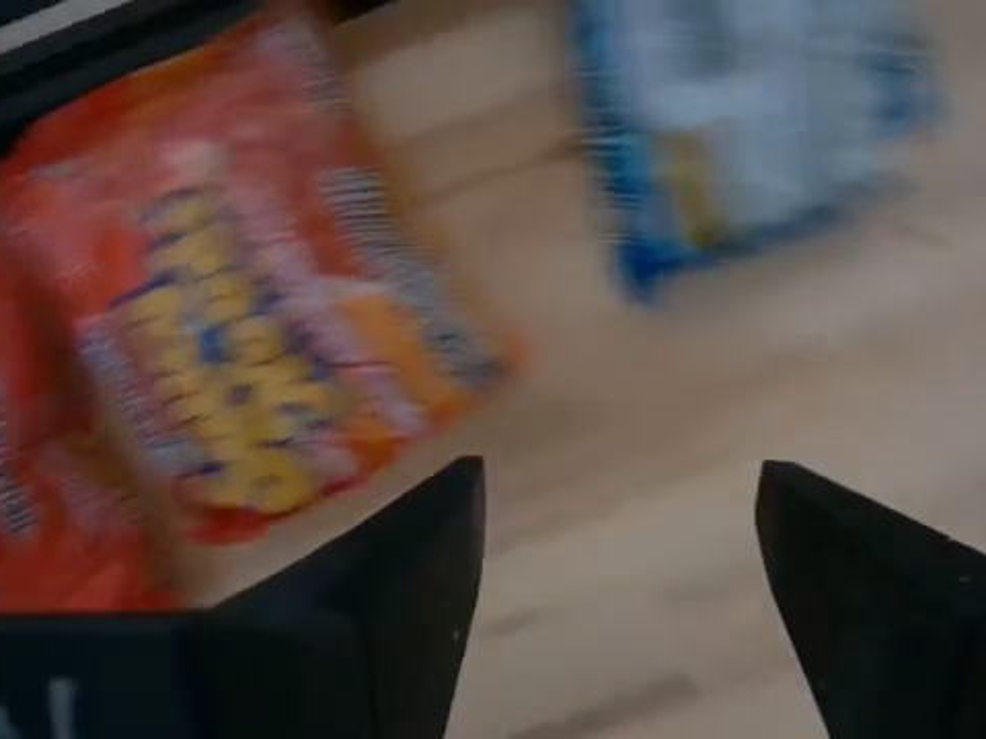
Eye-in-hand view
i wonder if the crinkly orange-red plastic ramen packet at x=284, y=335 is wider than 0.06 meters yes
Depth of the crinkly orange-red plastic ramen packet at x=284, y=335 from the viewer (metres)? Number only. 0.170
